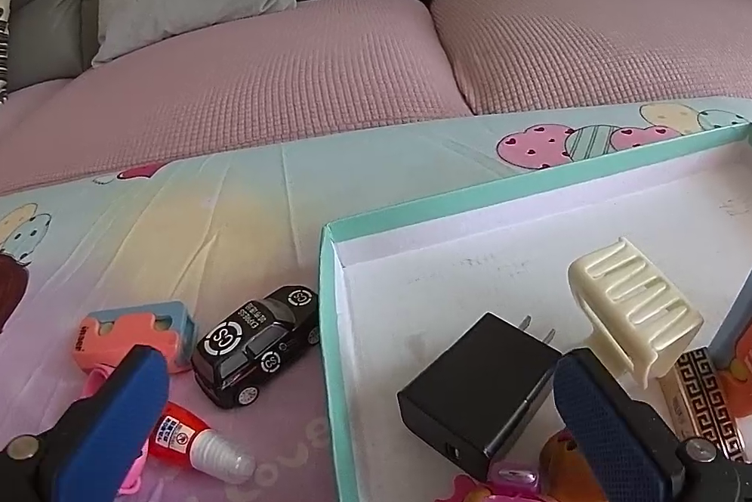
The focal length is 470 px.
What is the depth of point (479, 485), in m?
0.132
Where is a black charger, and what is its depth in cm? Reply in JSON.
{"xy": [485, 387], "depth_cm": 15.0}
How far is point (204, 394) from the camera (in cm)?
20.4
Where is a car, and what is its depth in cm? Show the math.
Position in the image: (263, 339)
Edge pixels: (233, 313), (283, 370)
Size in the image = sqrt((283 - 233)**2 + (370 - 313)**2) = 76 px
Actual size ~ 3.4 cm
Distance from the camera = focal length * actual size / size in the image = 470 * 3.4 / 76 = 21.0 cm
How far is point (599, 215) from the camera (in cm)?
23.5
